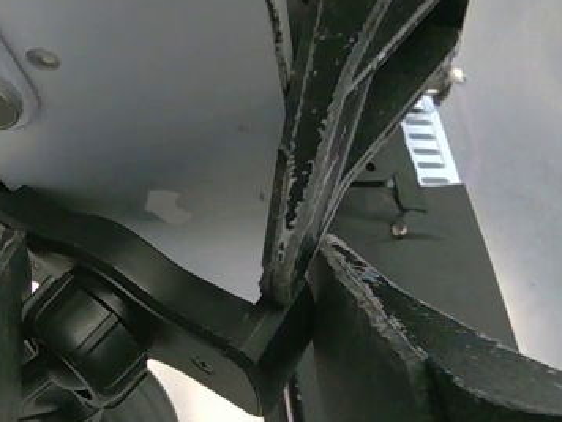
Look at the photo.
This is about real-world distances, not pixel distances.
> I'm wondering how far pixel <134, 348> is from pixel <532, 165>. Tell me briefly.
The Euclidean distance from pixel <532, 165> to pixel <134, 348> measures 15 inches.
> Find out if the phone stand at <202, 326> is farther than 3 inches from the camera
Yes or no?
yes
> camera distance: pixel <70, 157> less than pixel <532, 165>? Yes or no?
yes
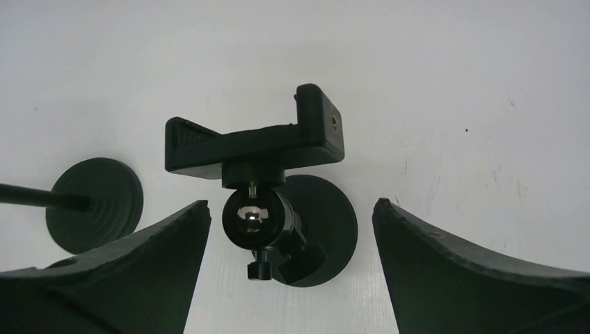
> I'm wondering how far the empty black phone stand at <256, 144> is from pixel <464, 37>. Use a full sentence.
The Euclidean distance from pixel <464, 37> to the empty black phone stand at <256, 144> measures 14 inches.
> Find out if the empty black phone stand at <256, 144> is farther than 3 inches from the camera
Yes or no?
yes
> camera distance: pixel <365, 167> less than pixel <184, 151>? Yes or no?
no
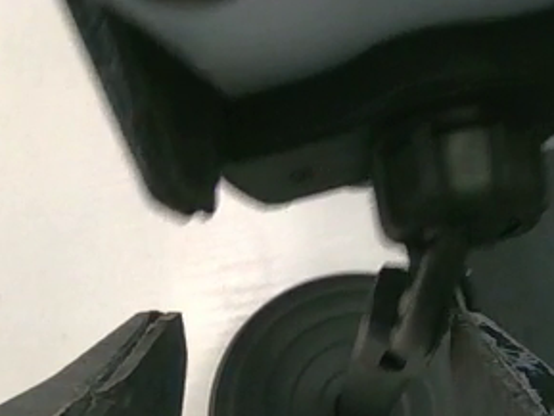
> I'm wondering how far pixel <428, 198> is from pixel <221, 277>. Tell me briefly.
The Euclidean distance from pixel <221, 277> to pixel <428, 198> measures 9 inches.
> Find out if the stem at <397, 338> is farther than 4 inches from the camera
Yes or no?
yes
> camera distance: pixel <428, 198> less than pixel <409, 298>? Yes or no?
yes
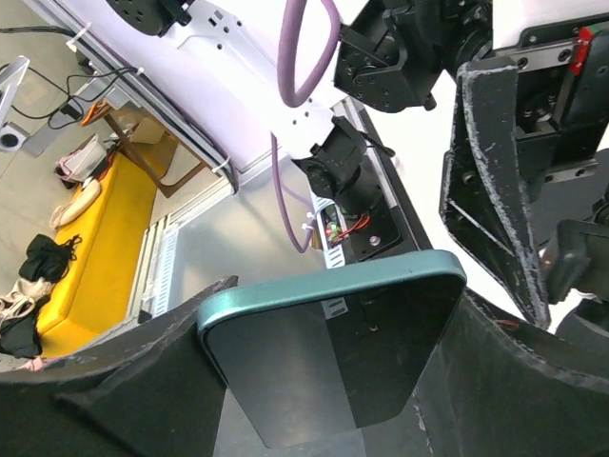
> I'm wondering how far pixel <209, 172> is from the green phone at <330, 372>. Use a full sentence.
The Euclidean distance from the green phone at <330, 372> to pixel <209, 172> measures 102 inches.
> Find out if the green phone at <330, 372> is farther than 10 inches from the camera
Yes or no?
no
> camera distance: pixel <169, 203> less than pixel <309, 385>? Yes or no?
no
